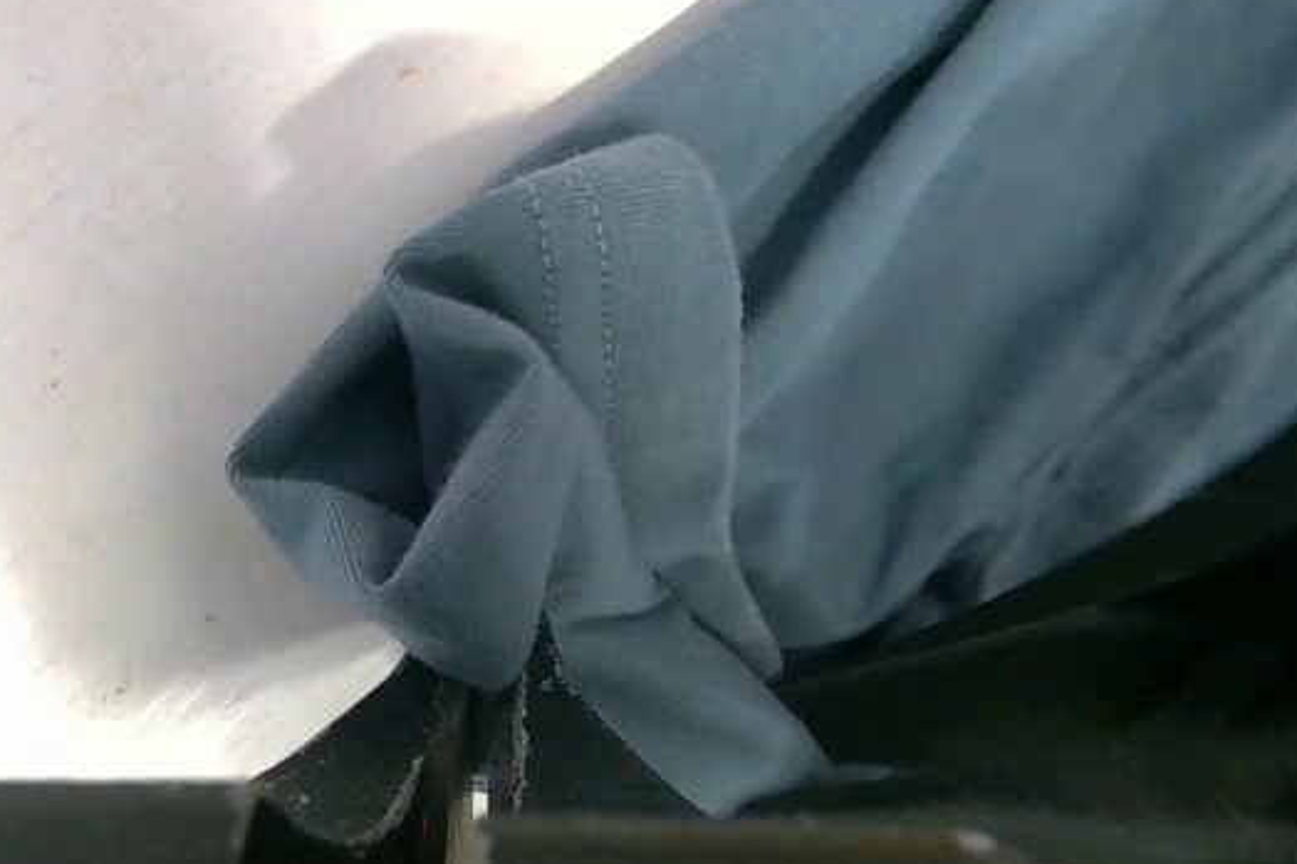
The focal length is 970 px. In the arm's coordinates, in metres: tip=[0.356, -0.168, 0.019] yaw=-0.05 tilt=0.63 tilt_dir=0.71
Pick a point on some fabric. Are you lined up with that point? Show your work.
Fabric: pixel (941, 266)
Where the gripper would land, going straight down: (483, 604)
Offset right in the image ≈ 0.084 m
Offset up in the image ≈ 0.046 m
Image right, in the arm's axes = (cos(yaw), sin(yaw)) = (cos(-0.05), sin(-0.05)) = (0.999, -0.050)
Image up, in the arm's axes = (-sin(yaw), cos(yaw)) = (0.050, 0.999)
Move = offset right · image right + offset up · image up = 0.084 · (0.999, -0.050) + 0.046 · (0.050, 0.999) = (0.086, 0.042) m
Target = tip + move = (0.356, -0.168) + (0.086, 0.042) = (0.442, -0.126) m
Distance to move = √(0.086² + 0.042²) = 0.096 m
Lined up (within 0.02 m)? 0.096 ≥ 0.02, so no
